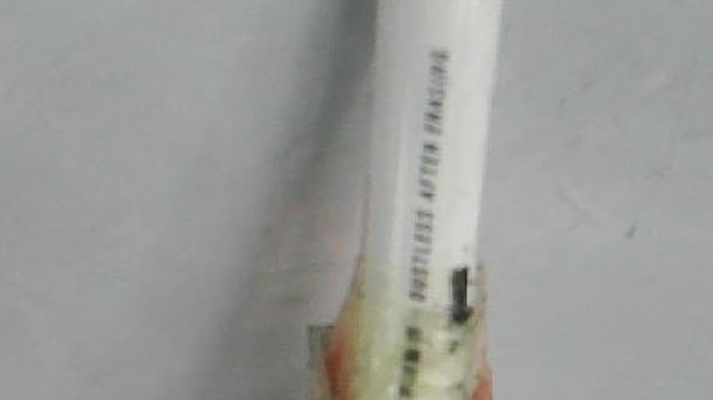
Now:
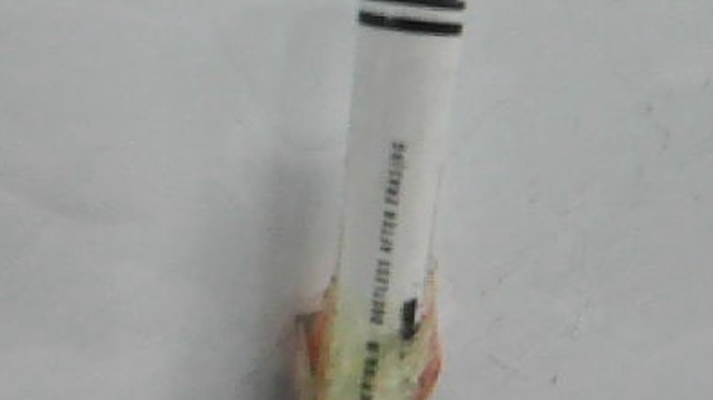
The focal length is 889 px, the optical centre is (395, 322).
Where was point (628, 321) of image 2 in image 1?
out of view
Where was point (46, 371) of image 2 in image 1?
out of view
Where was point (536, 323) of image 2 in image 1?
[620, 153]
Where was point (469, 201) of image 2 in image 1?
out of view
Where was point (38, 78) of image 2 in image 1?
out of view
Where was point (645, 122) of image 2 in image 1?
out of view
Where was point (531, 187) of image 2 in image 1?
out of view
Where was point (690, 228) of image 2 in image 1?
out of view
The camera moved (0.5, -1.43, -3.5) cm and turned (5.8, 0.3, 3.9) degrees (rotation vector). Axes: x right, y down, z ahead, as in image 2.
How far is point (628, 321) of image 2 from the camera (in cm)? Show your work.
Same point in image 1: out of view, so can't triangulate
Depth by eye ≈ 18.7 cm
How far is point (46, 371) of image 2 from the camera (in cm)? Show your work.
Same point in image 1: out of view, so can't triangulate
Depth by eye ≈ 13.3 cm
